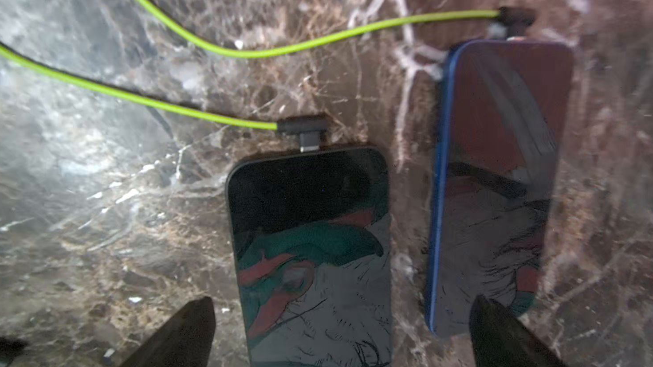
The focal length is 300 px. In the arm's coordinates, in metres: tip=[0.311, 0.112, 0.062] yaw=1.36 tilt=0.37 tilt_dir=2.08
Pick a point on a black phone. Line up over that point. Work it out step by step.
Black phone: pixel (313, 240)
Spot straight below the gripper: (313, 242)
Offset right in the image ~ 0.001 m
Offset up in the image ~ 0.001 m
Image right, in the arm's axes = (cos(yaw), sin(yaw)) = (cos(1.36), sin(1.36)) = (0.209, 0.978)
Image up, in the arm's axes = (-sin(yaw), cos(yaw)) = (-0.978, 0.209)
Move = offset right * image right + offset up * image up = 0.001 * (0.209, 0.978) + 0.001 * (-0.978, 0.209) = (-0.001, 0.001) m
Target = tip + move = (0.311, 0.112) + (-0.001, 0.001) = (0.310, 0.113) m
Length of the move = sqrt((-0.001)**2 + 0.001**2) = 0.001 m
Already lined up (within 0.02 m)? 0.001 < 0.02, so yes
